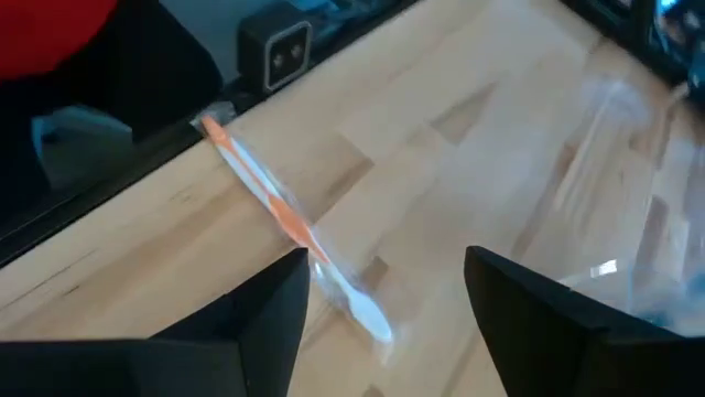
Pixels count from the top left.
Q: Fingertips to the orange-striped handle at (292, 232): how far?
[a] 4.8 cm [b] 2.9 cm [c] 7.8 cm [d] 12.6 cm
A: d
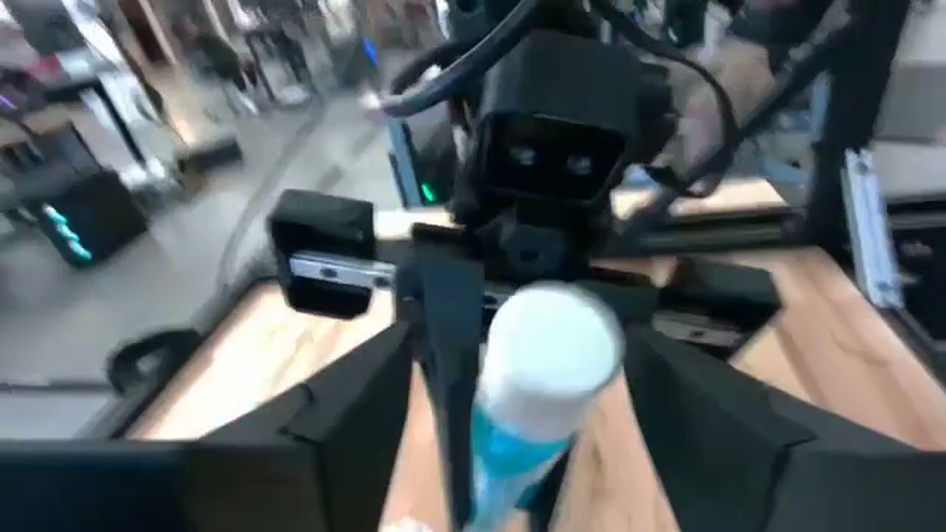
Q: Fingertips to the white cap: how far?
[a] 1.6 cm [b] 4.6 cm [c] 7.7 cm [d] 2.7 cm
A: d
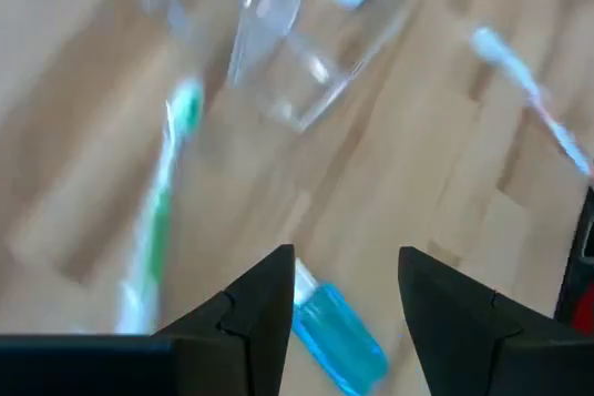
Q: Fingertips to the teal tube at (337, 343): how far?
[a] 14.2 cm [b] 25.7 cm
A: a
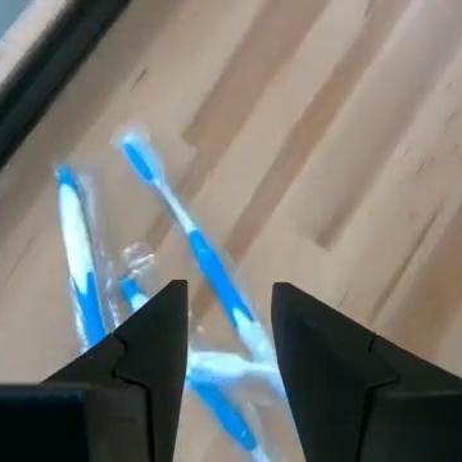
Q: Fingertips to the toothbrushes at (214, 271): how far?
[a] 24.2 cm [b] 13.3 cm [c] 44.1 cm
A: b
